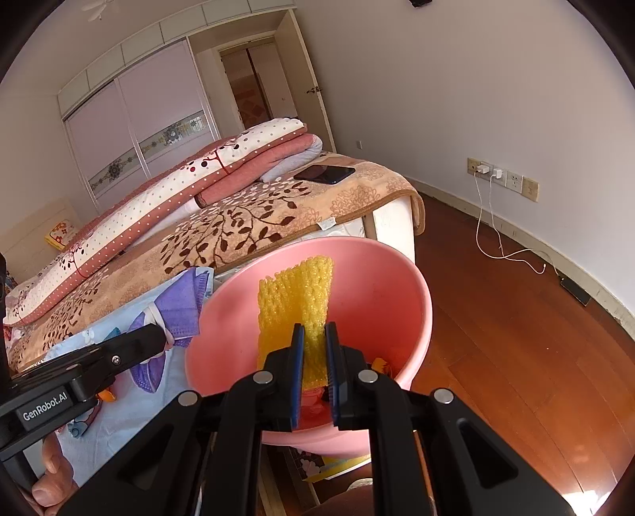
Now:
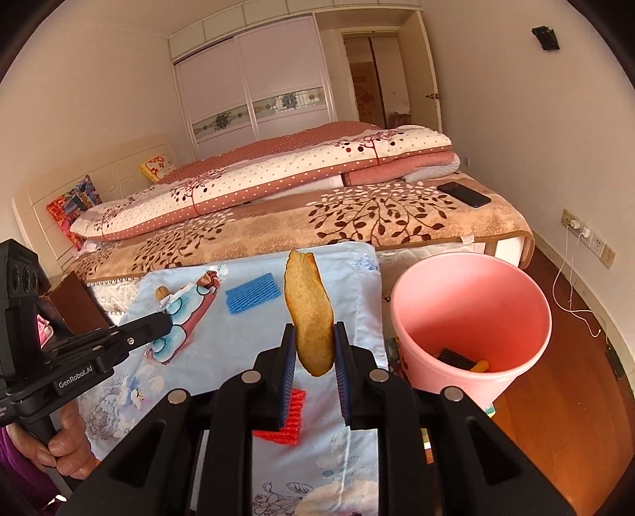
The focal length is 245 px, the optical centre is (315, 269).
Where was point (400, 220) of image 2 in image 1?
[243, 227]
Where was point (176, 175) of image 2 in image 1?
[76, 239]
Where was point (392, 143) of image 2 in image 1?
[236, 146]
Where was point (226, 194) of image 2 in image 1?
[98, 251]
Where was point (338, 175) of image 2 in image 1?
[191, 198]
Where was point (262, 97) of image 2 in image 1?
[148, 135]
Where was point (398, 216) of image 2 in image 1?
[241, 224]
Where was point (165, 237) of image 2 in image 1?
[62, 309]
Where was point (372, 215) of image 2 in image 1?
[215, 232]
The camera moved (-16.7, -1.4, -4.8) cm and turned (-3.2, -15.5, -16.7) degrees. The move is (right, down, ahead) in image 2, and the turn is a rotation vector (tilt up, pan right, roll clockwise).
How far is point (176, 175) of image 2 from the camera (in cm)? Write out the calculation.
Match in image 1: (76, 239)
Lens distortion: too large to triangulate
Depth by eye ≈ 155.9 cm
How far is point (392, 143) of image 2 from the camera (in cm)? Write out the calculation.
Match in image 1: (236, 146)
Lens distortion: too large to triangulate
Depth by eye ≈ 59.7 cm
